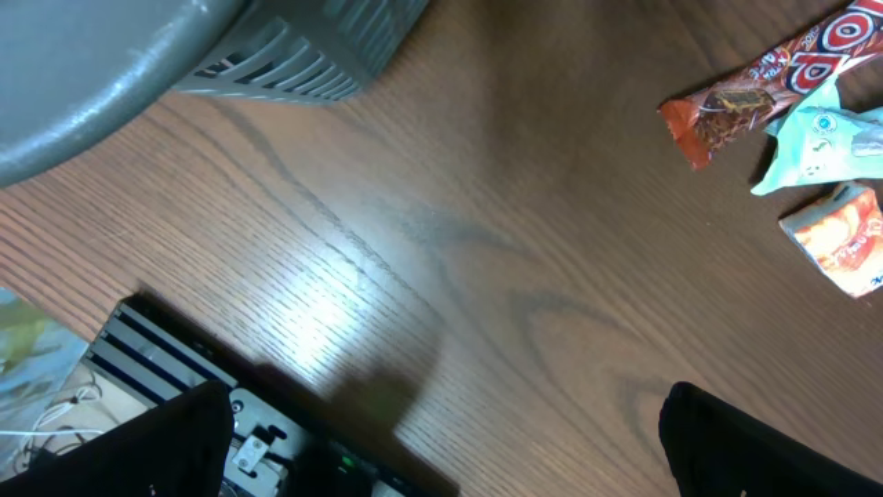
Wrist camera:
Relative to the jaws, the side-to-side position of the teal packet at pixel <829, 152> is 0.25 m right.
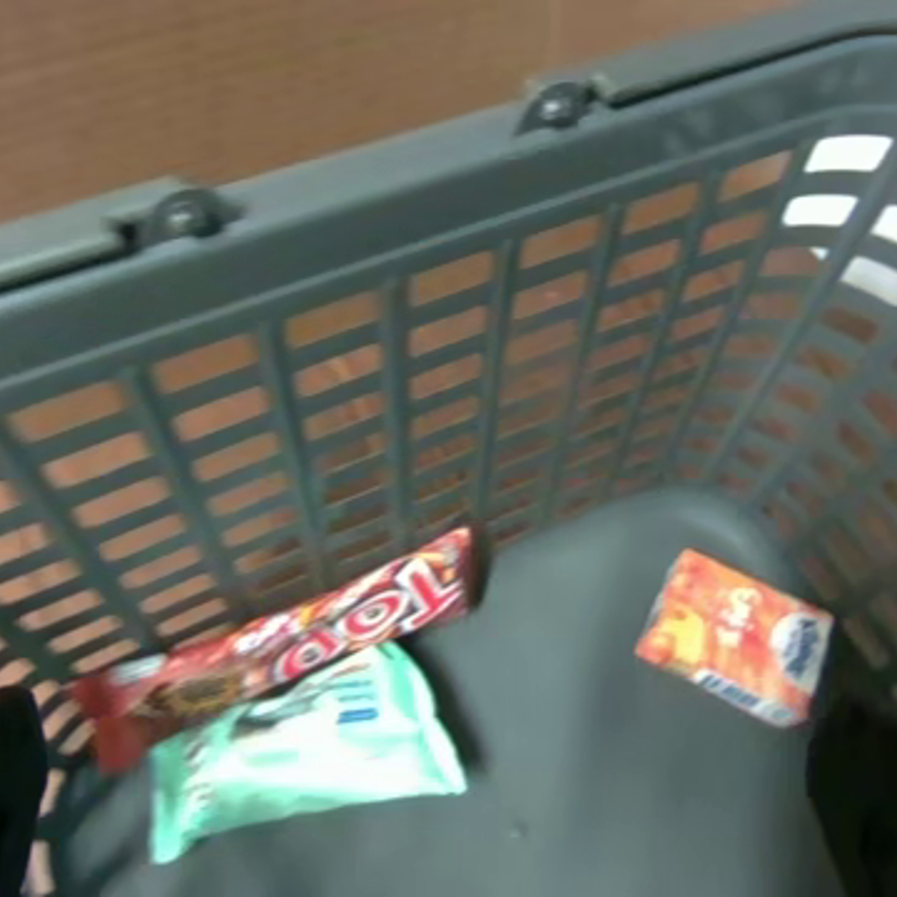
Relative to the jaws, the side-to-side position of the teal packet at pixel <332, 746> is 0.04 m left.
